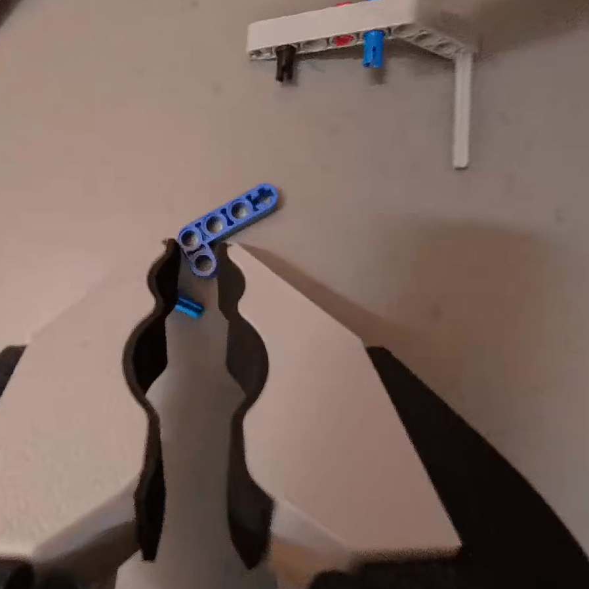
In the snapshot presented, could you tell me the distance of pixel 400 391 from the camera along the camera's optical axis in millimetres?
92

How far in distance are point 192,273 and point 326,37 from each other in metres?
0.074

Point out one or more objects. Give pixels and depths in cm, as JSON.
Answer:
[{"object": "blue L-shaped beam", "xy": [226, 227], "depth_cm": 15.0}, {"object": "small blue pin", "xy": [191, 307], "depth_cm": 14.8}, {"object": "grey beam assembly", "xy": [358, 30], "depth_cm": 14.6}]

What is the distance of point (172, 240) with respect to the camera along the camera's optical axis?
14.1 centimetres

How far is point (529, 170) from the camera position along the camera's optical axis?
0.543 ft

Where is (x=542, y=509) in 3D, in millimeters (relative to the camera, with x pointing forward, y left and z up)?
(75, -31, -28)

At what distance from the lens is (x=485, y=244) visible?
6.39 inches

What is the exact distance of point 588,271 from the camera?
0.540ft

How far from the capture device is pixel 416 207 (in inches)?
6.34

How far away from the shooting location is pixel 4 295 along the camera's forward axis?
146 millimetres

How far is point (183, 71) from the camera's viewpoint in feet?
0.514

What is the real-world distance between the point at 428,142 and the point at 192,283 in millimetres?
79

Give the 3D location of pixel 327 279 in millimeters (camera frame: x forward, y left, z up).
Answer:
(157, -7, 4)
